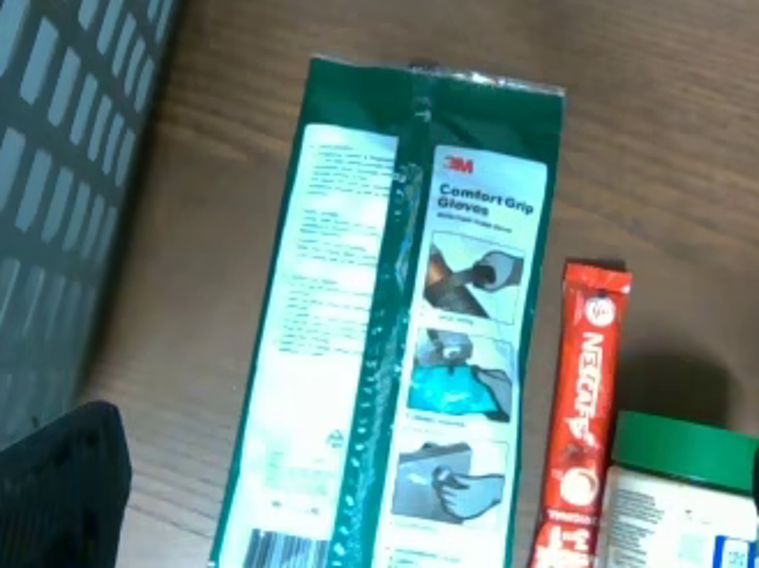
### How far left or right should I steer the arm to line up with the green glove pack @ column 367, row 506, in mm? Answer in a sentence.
Taken left-right from the claw, the green glove pack @ column 367, row 506 is located 31 mm to the left.

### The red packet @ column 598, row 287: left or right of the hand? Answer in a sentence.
Aligning the TCP with the red packet @ column 598, row 287 requires a shift to the right.

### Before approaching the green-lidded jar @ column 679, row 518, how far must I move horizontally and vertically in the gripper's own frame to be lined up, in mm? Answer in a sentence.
The in-plane displacement from the gripper axis to the green-lidded jar @ column 679, row 518 amounts to 98 mm to the right and 182 mm down.

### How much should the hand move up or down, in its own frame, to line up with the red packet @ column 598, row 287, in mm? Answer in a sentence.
The gripper's vertical error to the red packet @ column 598, row 287, expressed in its own frame, is 144 mm down.

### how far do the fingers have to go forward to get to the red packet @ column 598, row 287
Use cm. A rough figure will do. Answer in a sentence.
The forward offset of the red packet @ column 598, row 287 from the gripper's fingertips along the tool axis is 25 cm.

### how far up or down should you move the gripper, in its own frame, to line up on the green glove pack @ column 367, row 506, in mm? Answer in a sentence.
The TCP, moving up or down in the gripper's own frame to center on the green glove pack @ column 367, row 506, needs to go 211 mm down.

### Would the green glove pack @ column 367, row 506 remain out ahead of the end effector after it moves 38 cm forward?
no

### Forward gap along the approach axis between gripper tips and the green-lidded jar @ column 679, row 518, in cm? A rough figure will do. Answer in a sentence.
The fingertips would come level with the green-lidded jar @ column 679, row 518 after a forward move of 14 cm.

